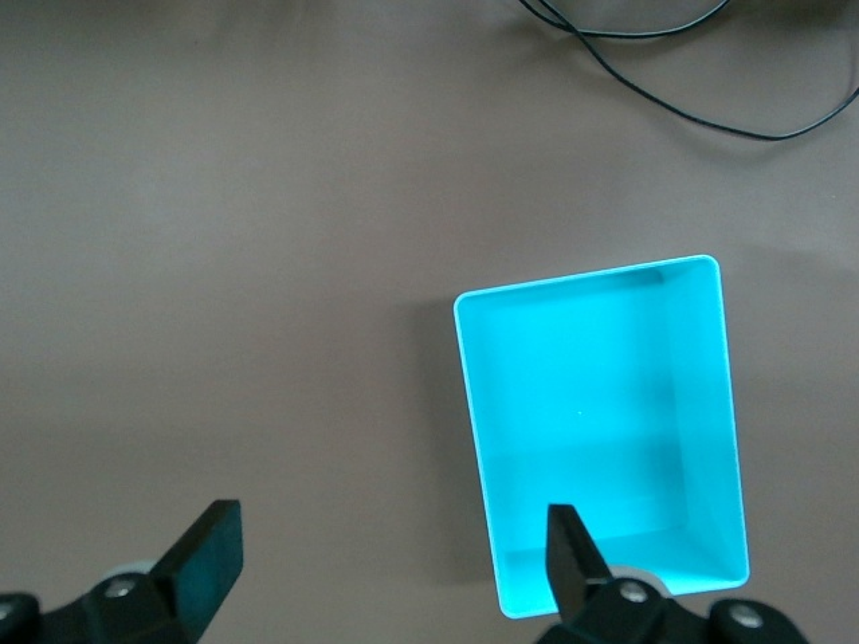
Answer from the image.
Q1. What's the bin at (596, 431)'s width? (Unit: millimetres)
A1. around 264 millimetres

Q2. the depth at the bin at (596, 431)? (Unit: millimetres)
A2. around 587 millimetres

